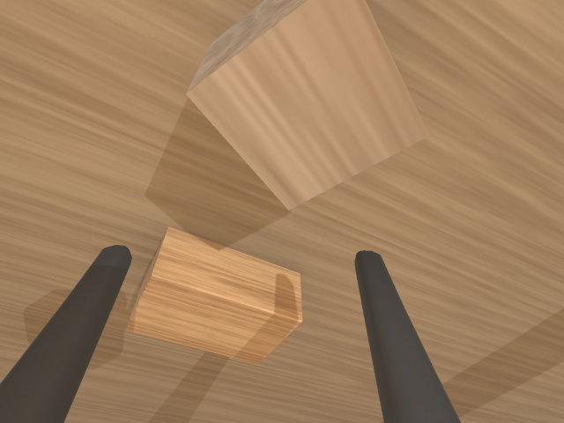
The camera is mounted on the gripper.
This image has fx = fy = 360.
To be in line with the cube at 307,94, the fingertips should slide 1.6 cm right.
The remaining forward travel before the fingers are even with the block at 216,299 is 0.9 cm.
Centering the tool tip on the block at 216,299 calls for a sideways translation of 1.3 cm left.
To line up with the point at 341,280, the gripper must shift right.
The gap between the jaw tips and the point at 419,232 is about 7.9 cm.
